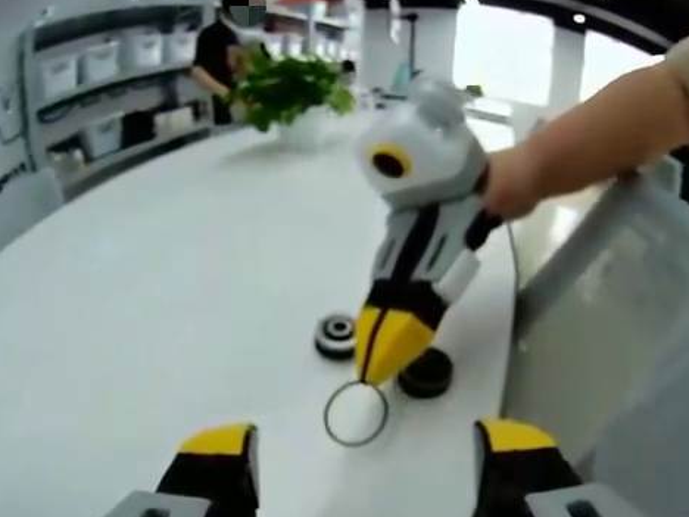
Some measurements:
I'm trying to figure out if point x=374, y=489 or point x=514, y=433 is closer to the camera. Which? Tell me briefly. -> From the camera's viewpoint, the closer of point x=374, y=489 and point x=514, y=433 is point x=514, y=433.
Point x=374, y=489 to point x=421, y=40, how far, in cm? A rough figure will do. Tell me briefly. -> Measured in 3D, the distance from point x=374, y=489 to point x=421, y=40 is 564 cm.
Depth check: which is nearer the camera, point x=542, y=68 or point x=489, y=486? Tell me briefly. -> Of point x=489, y=486 and point x=542, y=68, the one nearer the lens is point x=489, y=486.
Point x=570, y=145 is how far from the camera, in cm? A rough figure will do. Tell me briefly. -> The range from the camera to point x=570, y=145 is 20 cm.
